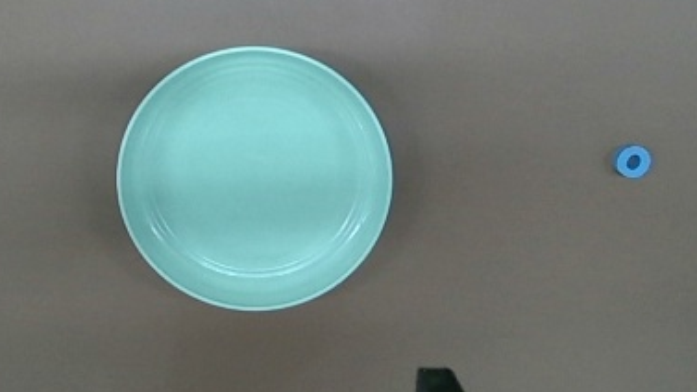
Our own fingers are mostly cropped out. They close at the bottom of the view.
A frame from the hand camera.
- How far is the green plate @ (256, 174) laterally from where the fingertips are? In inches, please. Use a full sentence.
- Relative to the jaws, the side-to-side position of the green plate @ (256, 174) is 0.5 in right.
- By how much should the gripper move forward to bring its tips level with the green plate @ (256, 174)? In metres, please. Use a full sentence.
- Measured along the approach axis, the fingertips are short of the green plate @ (256, 174) by 0.371 m.
